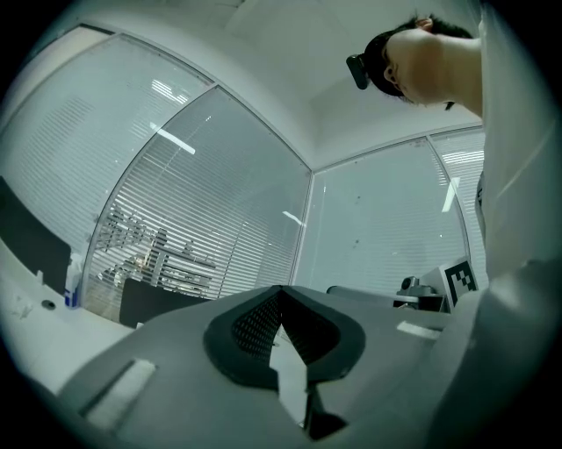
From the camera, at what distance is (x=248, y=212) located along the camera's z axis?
34.43 inches

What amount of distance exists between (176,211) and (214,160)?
1.275ft

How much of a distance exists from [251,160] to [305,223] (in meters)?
0.729

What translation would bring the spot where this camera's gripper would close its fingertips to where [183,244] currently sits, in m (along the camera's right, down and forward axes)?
(-0.501, 0.064, 0.470)

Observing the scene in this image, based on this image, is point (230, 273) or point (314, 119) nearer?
point (230, 273)

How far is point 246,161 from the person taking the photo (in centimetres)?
89.5

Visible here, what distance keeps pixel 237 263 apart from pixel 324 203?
35.57 inches

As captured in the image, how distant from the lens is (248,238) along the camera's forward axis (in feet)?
2.803

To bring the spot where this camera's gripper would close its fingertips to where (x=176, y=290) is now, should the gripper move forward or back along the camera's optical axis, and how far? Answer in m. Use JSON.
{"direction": "forward", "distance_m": 0.401}

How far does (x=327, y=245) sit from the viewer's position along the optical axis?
39.65 inches

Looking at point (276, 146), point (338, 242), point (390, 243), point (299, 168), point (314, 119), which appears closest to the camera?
point (390, 243)

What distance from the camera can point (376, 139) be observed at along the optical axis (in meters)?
1.052

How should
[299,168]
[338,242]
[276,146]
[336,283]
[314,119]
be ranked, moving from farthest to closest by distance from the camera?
[314,119]
[299,168]
[276,146]
[338,242]
[336,283]

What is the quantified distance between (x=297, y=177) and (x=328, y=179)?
32.9 centimetres

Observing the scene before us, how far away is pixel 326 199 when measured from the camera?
1205 mm

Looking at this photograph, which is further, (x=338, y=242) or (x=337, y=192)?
(x=337, y=192)

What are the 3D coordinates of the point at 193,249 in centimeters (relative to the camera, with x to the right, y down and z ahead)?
(-45.3, 14.9, 61.4)

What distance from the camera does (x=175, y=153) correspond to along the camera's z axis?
567 millimetres

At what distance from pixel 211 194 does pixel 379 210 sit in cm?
111.1

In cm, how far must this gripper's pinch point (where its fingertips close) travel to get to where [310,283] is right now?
97.6

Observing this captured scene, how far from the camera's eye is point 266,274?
91.6cm

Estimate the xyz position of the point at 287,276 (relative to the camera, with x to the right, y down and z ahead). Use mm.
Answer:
(60, 466, 1059)

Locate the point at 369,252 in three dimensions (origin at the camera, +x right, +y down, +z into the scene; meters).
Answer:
(0.581, 0.203, 0.762)

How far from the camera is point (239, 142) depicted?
86.5 centimetres

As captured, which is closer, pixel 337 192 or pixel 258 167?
pixel 258 167

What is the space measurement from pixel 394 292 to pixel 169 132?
5.133 ft

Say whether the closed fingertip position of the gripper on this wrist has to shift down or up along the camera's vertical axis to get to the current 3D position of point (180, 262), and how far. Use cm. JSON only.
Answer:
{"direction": "down", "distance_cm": 15.5}
